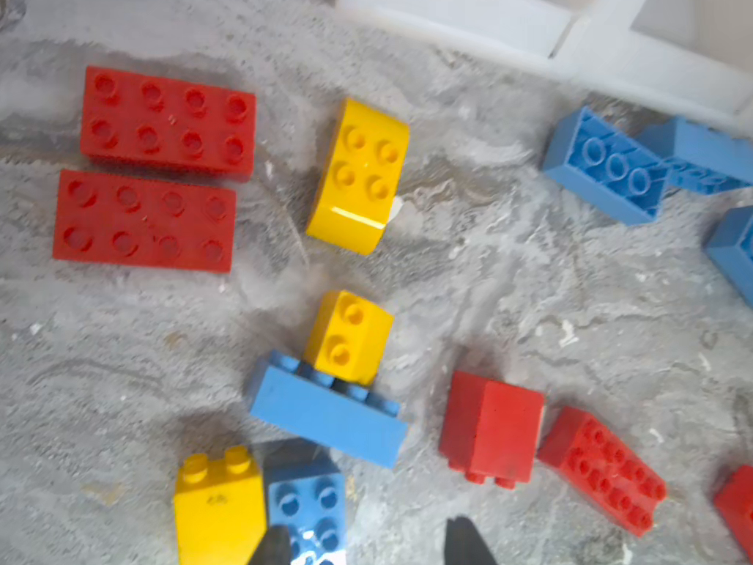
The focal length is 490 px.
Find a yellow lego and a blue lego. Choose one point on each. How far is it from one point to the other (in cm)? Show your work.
Yellow lego: pixel (349, 212), depth ≈ 21.7 cm
Blue lego: pixel (320, 407), depth ≈ 19.8 cm
Difference in the image plane ≈ 7.6 cm
Depth difference = 21.7 - 19.8 = 1.9 cm
Straight-line distance = √(difference in the image plane² + depth difference²) = √(7.6² + 1.9²) = 7.8 cm
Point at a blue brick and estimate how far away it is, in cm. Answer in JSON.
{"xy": [750, 251], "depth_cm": 28.8}
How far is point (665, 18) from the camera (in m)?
0.300
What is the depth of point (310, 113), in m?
0.233
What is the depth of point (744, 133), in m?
0.281
